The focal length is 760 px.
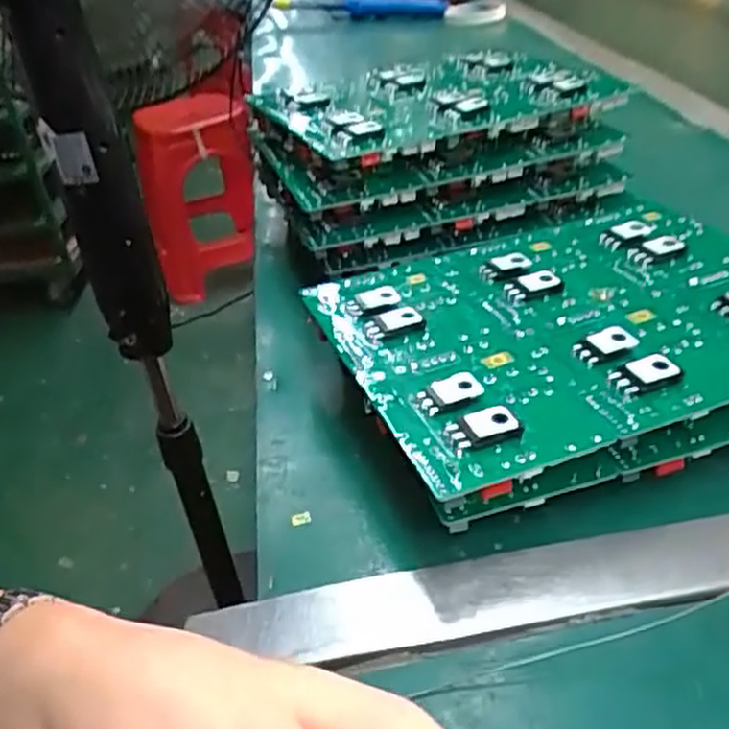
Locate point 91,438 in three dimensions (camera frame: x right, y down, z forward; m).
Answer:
(-0.617, 0.168, 1.711)

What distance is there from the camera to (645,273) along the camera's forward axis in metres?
0.371

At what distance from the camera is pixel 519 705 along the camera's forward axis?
245 mm

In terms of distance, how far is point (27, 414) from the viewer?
185.8 centimetres

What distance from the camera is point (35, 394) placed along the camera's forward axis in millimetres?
1920

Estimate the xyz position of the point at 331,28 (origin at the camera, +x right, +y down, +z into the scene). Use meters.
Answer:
(-0.057, -0.574, 1.291)

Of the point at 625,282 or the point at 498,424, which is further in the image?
the point at 625,282

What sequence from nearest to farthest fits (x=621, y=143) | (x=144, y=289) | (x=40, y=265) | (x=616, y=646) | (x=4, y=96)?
(x=616, y=646), (x=621, y=143), (x=144, y=289), (x=4, y=96), (x=40, y=265)

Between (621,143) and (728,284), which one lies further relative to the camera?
(621,143)

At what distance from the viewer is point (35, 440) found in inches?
70.72

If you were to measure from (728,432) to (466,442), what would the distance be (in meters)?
0.112

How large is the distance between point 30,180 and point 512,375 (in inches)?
84.59

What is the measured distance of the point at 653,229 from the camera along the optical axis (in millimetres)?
407

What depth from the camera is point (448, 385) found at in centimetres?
30.1

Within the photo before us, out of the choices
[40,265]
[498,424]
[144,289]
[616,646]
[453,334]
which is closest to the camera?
[616,646]

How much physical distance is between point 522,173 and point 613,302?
157mm

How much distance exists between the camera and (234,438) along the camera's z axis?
1771 millimetres

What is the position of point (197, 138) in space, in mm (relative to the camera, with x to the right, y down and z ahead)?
(-450, -607, 2032)

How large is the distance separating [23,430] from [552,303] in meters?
1.738

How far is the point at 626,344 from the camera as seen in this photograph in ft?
1.041

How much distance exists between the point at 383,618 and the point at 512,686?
5.0cm

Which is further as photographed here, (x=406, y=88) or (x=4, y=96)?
(x=4, y=96)

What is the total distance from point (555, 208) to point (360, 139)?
5.42 inches
